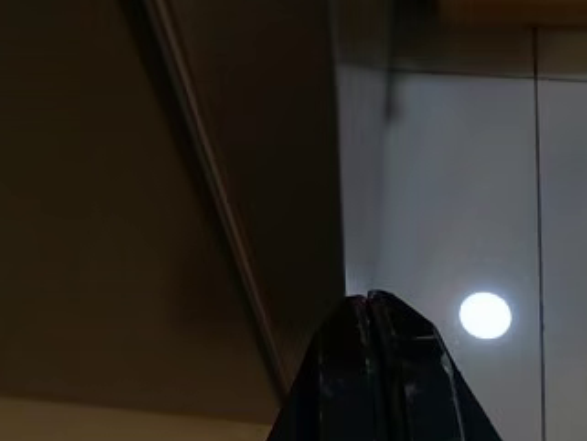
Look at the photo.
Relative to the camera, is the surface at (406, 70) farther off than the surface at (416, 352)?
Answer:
yes
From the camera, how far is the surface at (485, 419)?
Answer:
7.7 centimetres
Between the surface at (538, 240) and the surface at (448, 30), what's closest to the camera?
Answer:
the surface at (538, 240)
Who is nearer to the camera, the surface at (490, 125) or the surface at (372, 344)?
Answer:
the surface at (372, 344)
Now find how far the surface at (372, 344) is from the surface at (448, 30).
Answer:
95.7 centimetres
